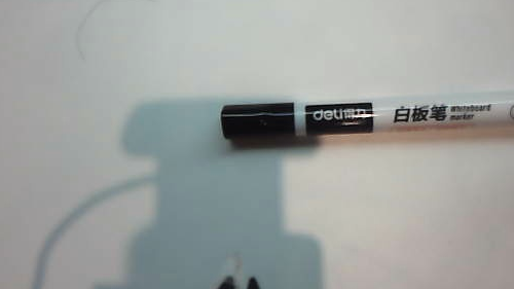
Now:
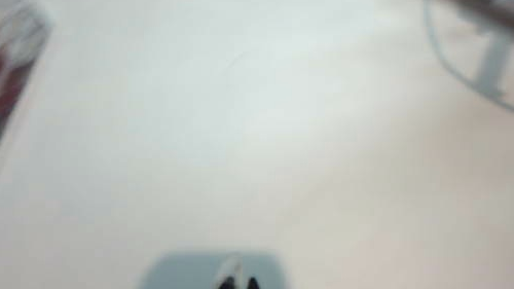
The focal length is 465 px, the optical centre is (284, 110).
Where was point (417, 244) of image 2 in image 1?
[394, 270]
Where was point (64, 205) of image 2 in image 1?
out of view
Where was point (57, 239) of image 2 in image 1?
out of view
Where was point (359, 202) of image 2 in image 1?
[305, 216]
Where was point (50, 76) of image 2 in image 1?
out of view
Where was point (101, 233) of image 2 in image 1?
out of view
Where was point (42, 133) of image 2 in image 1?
out of view
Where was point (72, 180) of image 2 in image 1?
out of view
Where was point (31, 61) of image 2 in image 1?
out of view
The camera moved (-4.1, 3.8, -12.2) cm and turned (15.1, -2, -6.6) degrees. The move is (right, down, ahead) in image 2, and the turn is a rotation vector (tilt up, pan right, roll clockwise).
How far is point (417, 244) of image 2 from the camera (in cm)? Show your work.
Same point in image 1: (394, 270)
Lens distortion: small
Corrected for the turn = (394, 270) rotated by (-15.1, 2, 6.6) degrees = (399, 442)
Shift in y = 442 − 244 = 198 px
Pixels from centre = 442 − 110 = 332 px
Depth = (focal length × move down − pixels from centre × move ahead) / shift = (465 × 3.8 − 332 × (-12.2)) / 198 = (1767 − (-4050.4)) / 198 = 5817.4 / 198 = 29.4 cm
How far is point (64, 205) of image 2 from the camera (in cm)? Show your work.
Same point in image 1: out of view, so can't triangulate
Depth ≈ 31.7 cm
